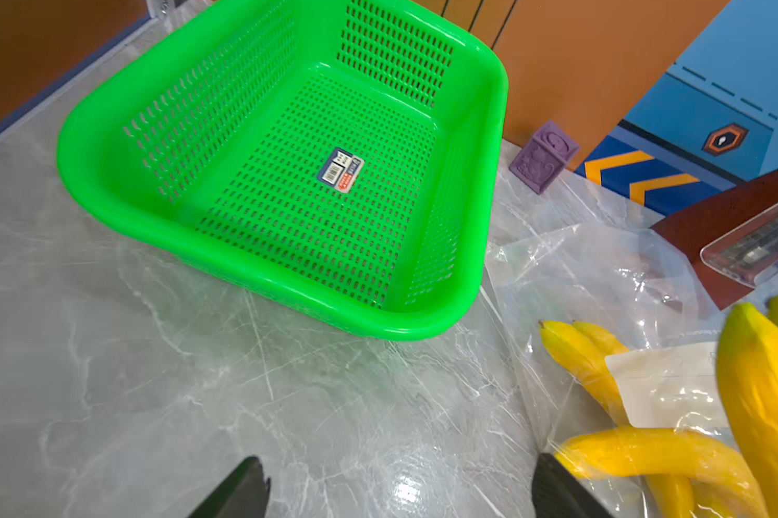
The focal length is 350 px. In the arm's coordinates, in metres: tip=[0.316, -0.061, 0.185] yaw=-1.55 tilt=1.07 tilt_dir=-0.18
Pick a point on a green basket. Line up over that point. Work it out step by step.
Green basket: at (314, 198)
Going straight down, the gripper lands at: (315, 497)
Offset right in the picture ~ -0.031 m
Offset up in the picture ~ 0.240 m
Picture right, in the arm's axes = (cos(yaw), sin(yaw)) = (cos(-1.55), sin(-1.55)) = (0.021, -1.000)
Picture up, in the arm's axes = (-sin(yaw), cos(yaw)) = (1.000, 0.021)
Move = offset right * picture right + offset up * picture up = -0.031 * (0.021, -1.000) + 0.240 * (1.000, 0.021) = (0.239, 0.036) m
Goal = tip + move = (0.316, -0.061) + (0.239, 0.036) = (0.555, -0.025) m
Length of the move = sqrt(0.239**2 + 0.036**2) = 0.242 m
Already lined up (within 0.02 m)? 0.242 >= 0.02, so no
